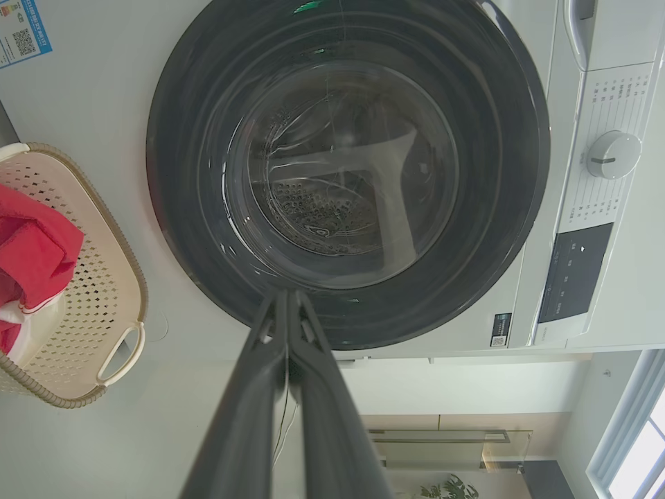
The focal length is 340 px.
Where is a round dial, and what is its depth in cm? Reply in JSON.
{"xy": [613, 153], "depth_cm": 35.2}
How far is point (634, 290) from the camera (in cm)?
44.6
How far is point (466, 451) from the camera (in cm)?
372.3
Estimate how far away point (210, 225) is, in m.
0.43
